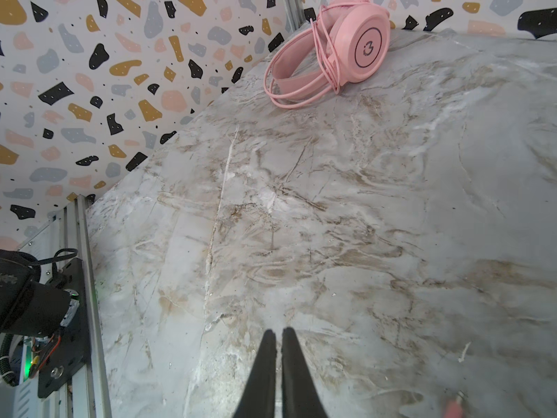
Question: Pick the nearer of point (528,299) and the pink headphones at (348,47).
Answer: point (528,299)

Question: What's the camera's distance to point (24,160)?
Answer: around 0.491 m

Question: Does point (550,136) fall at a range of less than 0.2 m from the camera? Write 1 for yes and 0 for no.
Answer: 0

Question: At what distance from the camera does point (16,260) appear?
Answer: around 0.301 m

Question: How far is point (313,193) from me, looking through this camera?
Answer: around 0.325 m

